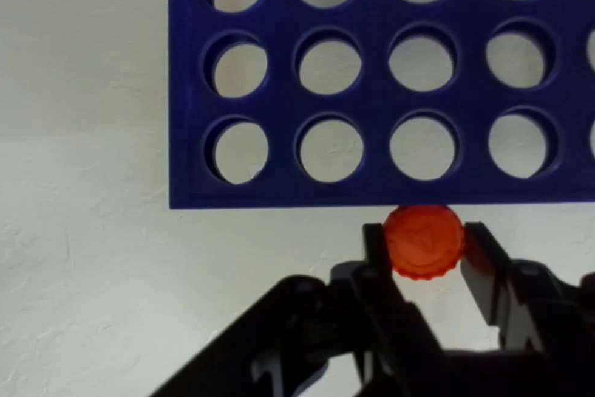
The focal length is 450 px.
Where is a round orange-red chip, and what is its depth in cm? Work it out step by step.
Pixel: (422, 227)
Endpoints: (424, 206), (424, 279)
Size in the image = 279 − 206 = 73 px
True size ≈ 2.6 cm
Distance from the camera = focal length × true size / size in the image = 450 × 2.6 / 73 = 16.0 cm
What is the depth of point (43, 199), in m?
0.29
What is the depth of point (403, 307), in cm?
10.3
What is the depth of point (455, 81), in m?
0.16
